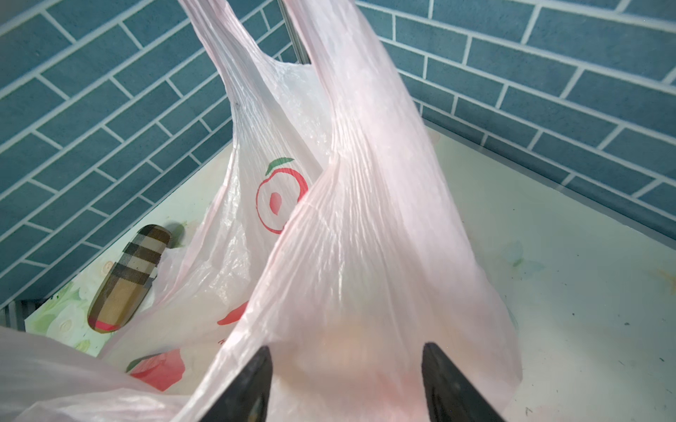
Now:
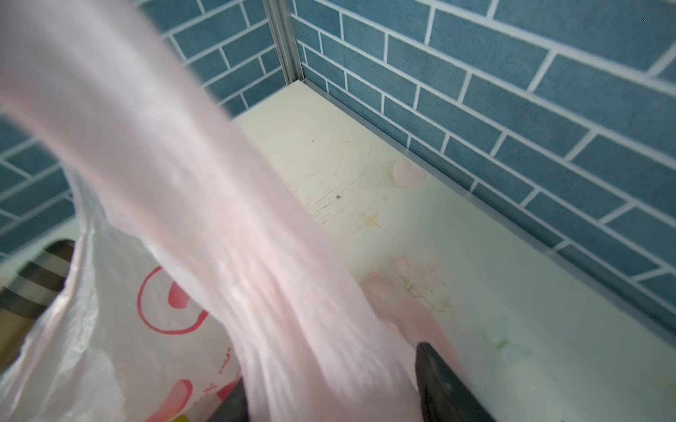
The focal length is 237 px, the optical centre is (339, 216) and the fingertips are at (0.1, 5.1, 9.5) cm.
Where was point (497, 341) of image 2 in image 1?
[513, 260]
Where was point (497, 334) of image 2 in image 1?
[513, 255]
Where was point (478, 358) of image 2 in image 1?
[497, 275]
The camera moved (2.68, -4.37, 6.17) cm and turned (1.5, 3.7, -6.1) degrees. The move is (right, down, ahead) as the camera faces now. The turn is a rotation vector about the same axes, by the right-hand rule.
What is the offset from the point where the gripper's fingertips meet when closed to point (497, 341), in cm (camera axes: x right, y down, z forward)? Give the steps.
Match in image 1: (513, 260)
Lens distortion: small, but non-square pixels can throw off triangulation
Estimated depth ≈ 26.1 cm
Right of the camera ≈ 17.4 cm
Down from the camera ≈ 12.8 cm
From the fingertips = (right, down, depth) − fingertips = (17.4, 12.8, 26.1) − (0.1, 5.1, 9.5) = (17.3, 7.7, 16.6) cm
Would closing now pinch that exact spot? no
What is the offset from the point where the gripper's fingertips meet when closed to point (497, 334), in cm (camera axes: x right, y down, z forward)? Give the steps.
Match in image 1: (513, 255)
Lens distortion: small, but non-square pixels can throw off triangulation
Estimated depth ≈ 26.4 cm
Right of the camera ≈ 17.6 cm
Down from the camera ≈ 12.3 cm
From the fingertips = (right, down, depth) − fingertips = (17.6, 12.3, 26.4) − (0.1, 5.1, 9.5) = (17.5, 7.2, 16.9) cm
Would closing now pinch that exact spot? no
